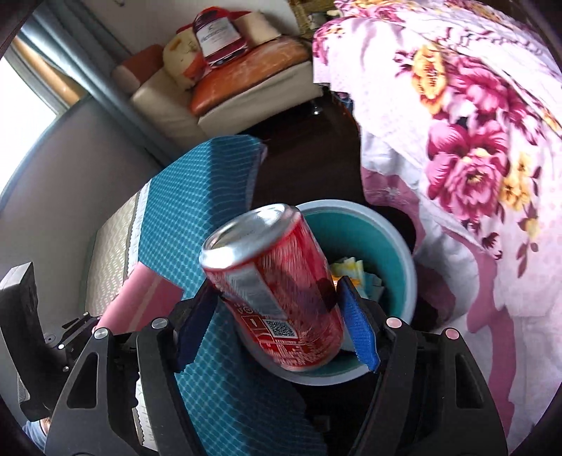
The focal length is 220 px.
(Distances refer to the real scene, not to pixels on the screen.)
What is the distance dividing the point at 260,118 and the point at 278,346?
109.2cm

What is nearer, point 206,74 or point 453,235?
point 453,235

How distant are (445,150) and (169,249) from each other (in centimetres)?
39.4

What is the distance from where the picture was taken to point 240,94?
0.865 m

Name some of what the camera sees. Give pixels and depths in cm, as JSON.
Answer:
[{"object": "bin", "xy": [393, 239], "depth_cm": 22.7}, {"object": "tilted can", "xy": [277, 291], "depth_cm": 9.5}]

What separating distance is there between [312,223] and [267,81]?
842 mm

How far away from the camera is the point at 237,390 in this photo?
17.5cm

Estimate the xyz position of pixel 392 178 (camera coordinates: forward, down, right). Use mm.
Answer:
(394, -100, 238)

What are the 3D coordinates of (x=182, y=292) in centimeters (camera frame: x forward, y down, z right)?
(16.6, 5.6, -8.1)

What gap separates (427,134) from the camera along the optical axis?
18.7 cm

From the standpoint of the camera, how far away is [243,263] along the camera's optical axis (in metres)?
0.091

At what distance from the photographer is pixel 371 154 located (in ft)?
1.212

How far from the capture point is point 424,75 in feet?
0.545

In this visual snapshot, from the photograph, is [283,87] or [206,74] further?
[206,74]

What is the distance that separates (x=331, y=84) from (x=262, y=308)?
53.5 centimetres

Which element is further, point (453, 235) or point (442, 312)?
point (442, 312)

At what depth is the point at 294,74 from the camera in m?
0.821

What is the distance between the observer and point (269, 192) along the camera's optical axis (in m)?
1.010
